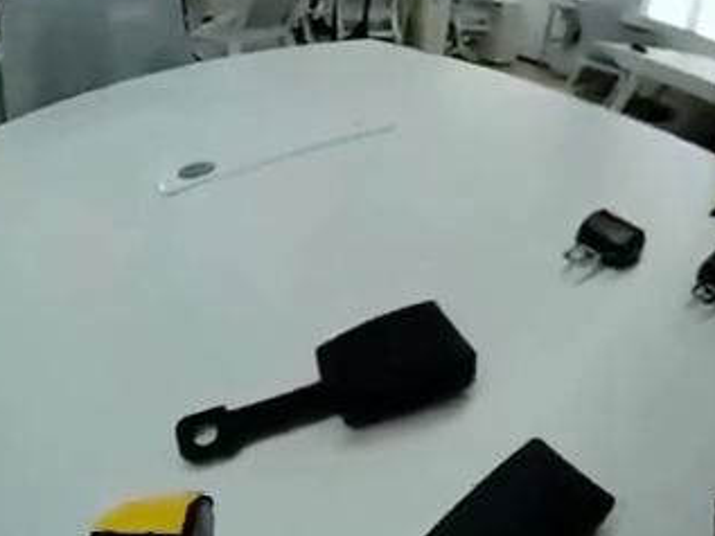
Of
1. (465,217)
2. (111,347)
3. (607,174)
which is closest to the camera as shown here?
(111,347)

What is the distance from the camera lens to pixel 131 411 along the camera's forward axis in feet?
0.780

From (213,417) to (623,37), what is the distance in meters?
2.988

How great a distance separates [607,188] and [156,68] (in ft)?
3.217

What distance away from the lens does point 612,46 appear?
71.52 inches

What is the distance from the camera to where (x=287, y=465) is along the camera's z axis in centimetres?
21.5

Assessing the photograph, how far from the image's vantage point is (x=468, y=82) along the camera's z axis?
800 millimetres

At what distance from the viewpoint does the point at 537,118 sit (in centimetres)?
65.0

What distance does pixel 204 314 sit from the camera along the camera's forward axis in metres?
0.302

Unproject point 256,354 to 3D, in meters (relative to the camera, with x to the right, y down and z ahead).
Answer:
(-0.061, 0.050, 0.273)

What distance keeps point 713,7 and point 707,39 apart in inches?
12.60

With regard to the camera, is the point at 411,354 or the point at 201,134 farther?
the point at 201,134

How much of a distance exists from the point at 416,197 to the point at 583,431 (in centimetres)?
26.6

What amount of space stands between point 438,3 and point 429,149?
3.561 metres

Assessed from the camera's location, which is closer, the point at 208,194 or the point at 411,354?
the point at 411,354

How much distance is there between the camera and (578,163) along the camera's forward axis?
512mm

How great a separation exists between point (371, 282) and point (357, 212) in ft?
0.314

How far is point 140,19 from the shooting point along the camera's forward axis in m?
0.922

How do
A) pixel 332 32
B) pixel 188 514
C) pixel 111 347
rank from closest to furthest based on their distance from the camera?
pixel 188 514 < pixel 111 347 < pixel 332 32

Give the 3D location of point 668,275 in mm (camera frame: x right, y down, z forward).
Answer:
(252, 7, 330)

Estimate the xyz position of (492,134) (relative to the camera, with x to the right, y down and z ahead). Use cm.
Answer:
(16.8, -17.3, 57.4)

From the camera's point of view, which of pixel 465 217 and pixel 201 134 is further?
pixel 201 134

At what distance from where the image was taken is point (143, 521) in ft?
0.276
